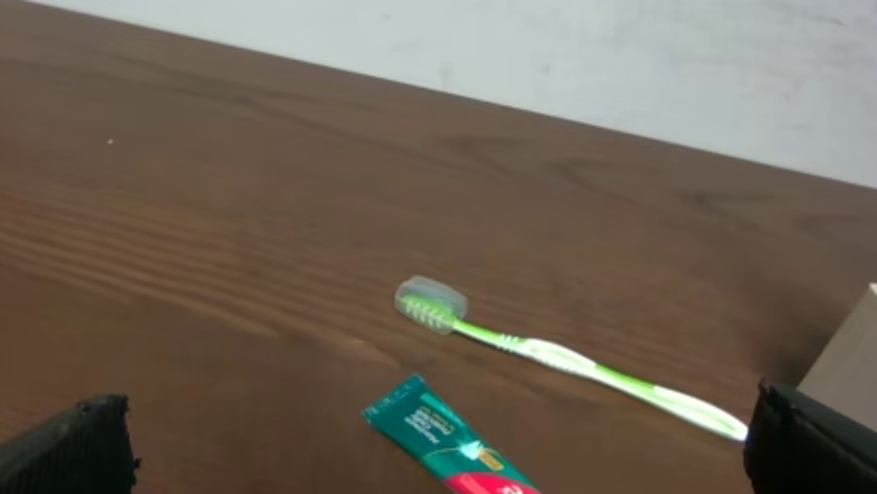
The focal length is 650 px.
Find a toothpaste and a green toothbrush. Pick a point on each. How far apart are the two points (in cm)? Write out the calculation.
Toothpaste: pixel (411, 415), depth ≈ 29.1 cm
Green toothbrush: pixel (429, 301), depth ≈ 35.5 cm
Gap in the image plane ≈ 4.1 cm
Depth gap = 35.5 - 29.1 = 6.4 cm
Straight-line distance = √(gap in the image plane² + depth gap²) = √(4.1² + 6.4²) = 7.6 cm
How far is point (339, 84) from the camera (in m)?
0.60
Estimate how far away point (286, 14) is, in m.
0.61
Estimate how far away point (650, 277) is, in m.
0.43
